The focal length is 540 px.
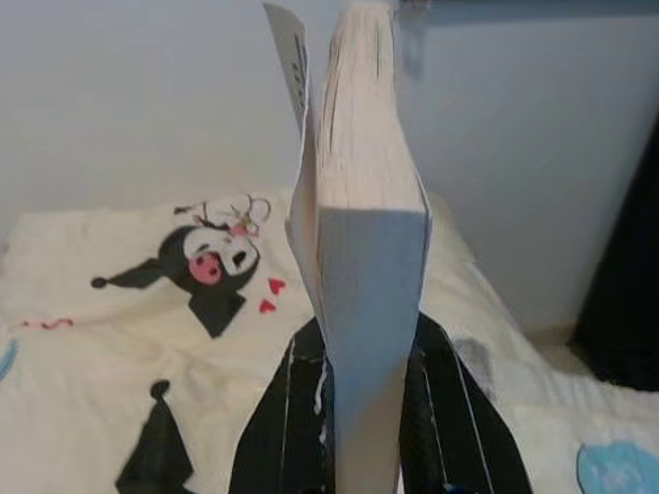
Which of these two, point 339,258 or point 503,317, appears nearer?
point 339,258

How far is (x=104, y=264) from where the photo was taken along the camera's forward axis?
0.68m

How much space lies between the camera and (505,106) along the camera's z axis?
0.88 m

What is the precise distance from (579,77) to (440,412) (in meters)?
0.94

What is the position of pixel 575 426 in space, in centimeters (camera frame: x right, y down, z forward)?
(19.1, 13.9, 41.9)

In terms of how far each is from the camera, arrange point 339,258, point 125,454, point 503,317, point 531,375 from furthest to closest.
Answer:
point 503,317
point 531,375
point 125,454
point 339,258

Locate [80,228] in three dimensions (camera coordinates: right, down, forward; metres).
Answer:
(-0.339, -0.025, 0.724)

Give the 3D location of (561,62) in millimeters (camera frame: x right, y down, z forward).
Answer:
(371, -295, 857)

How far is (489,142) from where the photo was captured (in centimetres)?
90.3

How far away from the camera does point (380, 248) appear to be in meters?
0.08

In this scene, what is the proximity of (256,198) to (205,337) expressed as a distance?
0.25 meters

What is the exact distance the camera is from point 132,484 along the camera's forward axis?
371 mm

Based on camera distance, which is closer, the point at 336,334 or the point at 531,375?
the point at 336,334

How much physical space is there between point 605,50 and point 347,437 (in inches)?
37.80

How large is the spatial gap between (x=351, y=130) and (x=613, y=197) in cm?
109.7

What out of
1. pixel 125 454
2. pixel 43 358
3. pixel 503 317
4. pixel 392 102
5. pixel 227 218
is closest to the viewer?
pixel 392 102

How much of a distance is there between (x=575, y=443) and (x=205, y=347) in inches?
14.21

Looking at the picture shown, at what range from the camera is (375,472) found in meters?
0.09

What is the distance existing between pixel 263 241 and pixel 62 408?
1.161ft

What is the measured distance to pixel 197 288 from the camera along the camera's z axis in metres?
0.66

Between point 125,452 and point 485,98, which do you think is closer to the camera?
point 125,452

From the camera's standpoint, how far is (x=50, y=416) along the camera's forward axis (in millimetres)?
407

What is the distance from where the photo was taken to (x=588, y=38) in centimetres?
84.8
